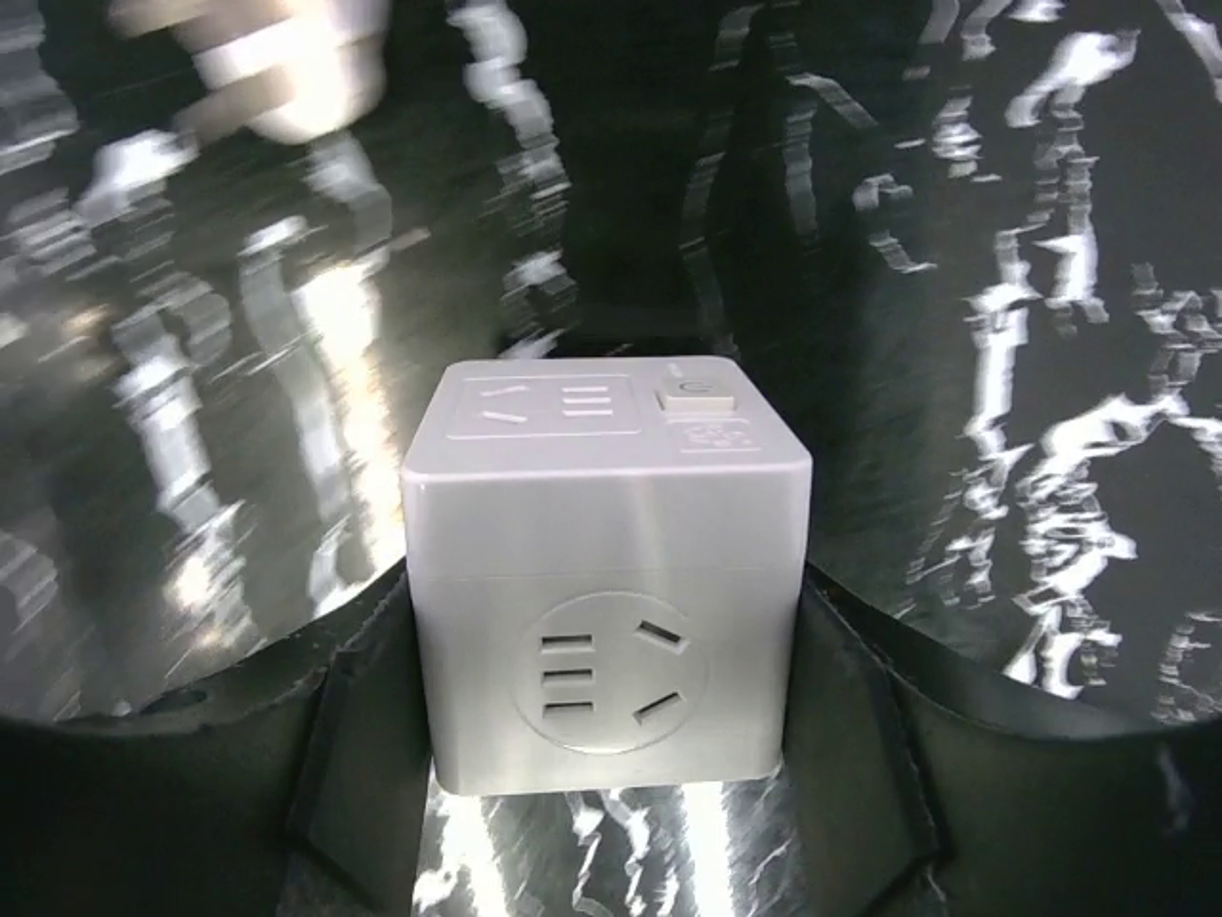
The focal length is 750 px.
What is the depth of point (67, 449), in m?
0.178
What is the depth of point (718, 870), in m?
0.224
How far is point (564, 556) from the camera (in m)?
0.108
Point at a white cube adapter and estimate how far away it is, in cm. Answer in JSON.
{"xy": [604, 511], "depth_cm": 10.6}
